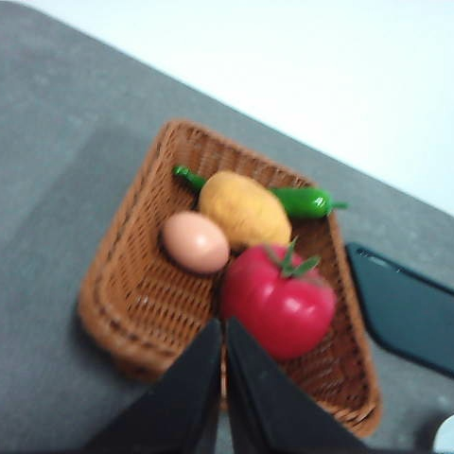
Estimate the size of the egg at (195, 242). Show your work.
True size ≈ 5.8 cm
Edge pixels: (170, 217), (221, 268)
Apparent size = √((221 - 170)² + (268 - 217)²) = 72 px
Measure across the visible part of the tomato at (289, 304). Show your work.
True size ≈ 7.9 cm
Edge pixels: (236, 261), (325, 333)
Apparent size = √((325 - 236)² + (333 - 261)²) = 114 px
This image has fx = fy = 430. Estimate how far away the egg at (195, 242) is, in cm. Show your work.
Distance from the camera = focal length × true size / apparent size = 430 × 5.8 / 72 = 34.6 cm
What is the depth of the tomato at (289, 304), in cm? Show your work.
Distance from the camera = focal length × true size / apparent size = 430 × 7.9 / 114 = 29.8 cm
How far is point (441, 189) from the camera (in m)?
0.813
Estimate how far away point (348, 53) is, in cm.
67.3
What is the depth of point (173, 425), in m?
0.073
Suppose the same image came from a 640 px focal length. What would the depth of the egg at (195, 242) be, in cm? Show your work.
Distance from the camera = focal length × true size / apparent size = 640 × 5.8 / 72 = 51.6 cm
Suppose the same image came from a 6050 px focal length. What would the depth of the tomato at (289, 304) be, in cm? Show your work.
Distance from the camera = focal length × true size / apparent size = 6050 × 7.9 / 114 = 419.3 cm
